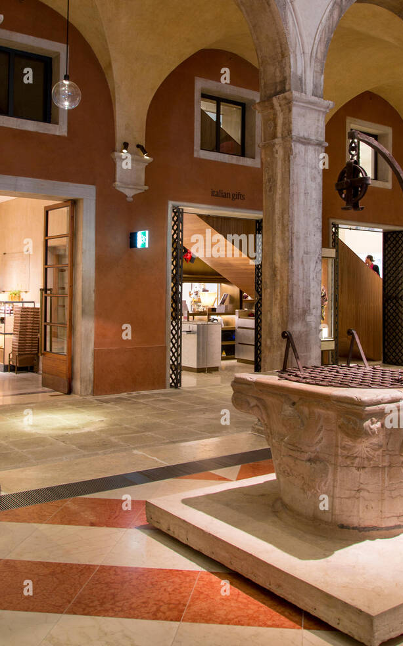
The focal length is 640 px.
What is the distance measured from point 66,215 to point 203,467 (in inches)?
197

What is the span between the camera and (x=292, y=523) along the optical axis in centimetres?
344

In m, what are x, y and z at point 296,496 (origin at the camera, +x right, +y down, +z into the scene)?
(0.50, 0.91, 3.45)

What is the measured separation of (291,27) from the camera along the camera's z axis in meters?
5.70

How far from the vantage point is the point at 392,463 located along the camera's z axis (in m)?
3.18

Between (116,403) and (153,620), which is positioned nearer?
(153,620)

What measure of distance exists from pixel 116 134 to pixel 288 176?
3828mm

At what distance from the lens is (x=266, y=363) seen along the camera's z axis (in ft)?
19.4

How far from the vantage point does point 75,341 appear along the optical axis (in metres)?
8.92

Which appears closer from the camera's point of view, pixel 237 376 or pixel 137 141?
pixel 237 376

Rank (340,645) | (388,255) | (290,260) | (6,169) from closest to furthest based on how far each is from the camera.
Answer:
(340,645) → (290,260) → (6,169) → (388,255)

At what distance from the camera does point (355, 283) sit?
13.3 m

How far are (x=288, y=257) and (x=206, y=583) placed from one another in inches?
130

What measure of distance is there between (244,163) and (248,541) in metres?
8.09

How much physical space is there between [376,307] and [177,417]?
7557 mm

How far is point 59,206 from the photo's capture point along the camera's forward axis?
911cm

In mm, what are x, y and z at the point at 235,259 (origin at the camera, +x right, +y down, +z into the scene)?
(640, -1212, 12171)

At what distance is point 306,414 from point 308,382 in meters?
0.18

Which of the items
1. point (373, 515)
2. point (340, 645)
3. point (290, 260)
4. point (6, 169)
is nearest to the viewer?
point (340, 645)

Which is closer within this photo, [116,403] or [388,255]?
[116,403]

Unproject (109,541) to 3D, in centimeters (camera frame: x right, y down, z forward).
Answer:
(-50, 119, 363)

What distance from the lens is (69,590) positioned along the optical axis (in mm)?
3045

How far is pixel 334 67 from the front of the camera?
10.3 meters
